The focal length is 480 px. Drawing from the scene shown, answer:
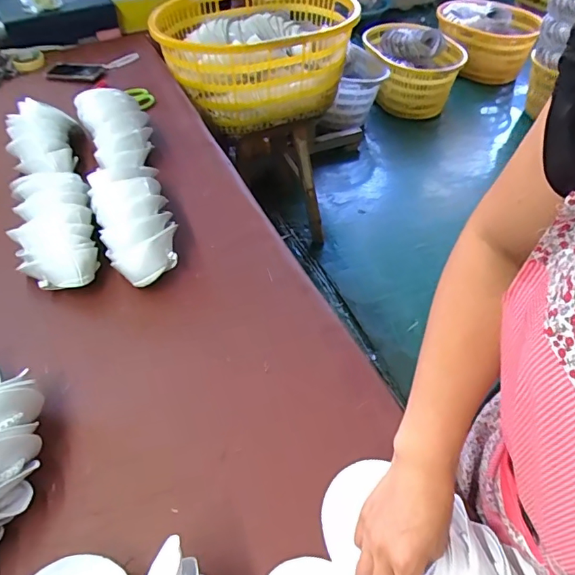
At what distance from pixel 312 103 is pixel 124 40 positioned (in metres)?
0.650

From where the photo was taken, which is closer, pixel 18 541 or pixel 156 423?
pixel 18 541

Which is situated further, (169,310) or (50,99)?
(50,99)

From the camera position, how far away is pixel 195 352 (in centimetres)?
72.5

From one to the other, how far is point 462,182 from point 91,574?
199.6 cm

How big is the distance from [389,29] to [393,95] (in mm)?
344

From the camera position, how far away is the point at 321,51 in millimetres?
1295

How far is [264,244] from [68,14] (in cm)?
120.9

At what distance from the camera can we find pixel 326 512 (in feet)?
1.792

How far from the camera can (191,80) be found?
1394mm

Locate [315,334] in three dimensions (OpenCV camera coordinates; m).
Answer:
(0.044, 0.072, 0.741)

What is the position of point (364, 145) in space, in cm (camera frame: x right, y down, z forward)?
(34.8, -64.5, 218.1)

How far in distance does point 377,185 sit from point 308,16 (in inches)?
29.55

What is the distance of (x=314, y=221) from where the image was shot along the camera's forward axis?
5.737ft

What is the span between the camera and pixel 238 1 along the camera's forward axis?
1.542 m

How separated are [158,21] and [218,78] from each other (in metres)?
0.326

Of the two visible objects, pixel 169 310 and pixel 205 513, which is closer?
pixel 205 513

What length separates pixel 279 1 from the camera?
1.534 m

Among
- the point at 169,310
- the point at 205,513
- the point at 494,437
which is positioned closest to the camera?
the point at 494,437

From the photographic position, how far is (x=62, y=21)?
1514 millimetres

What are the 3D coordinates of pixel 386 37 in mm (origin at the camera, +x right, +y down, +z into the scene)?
(452, -1148, 2207)

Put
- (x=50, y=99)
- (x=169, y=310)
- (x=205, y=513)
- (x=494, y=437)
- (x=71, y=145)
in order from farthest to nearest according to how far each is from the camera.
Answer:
(x=50, y=99) > (x=71, y=145) > (x=169, y=310) > (x=205, y=513) > (x=494, y=437)

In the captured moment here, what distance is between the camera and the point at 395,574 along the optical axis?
1.363 feet
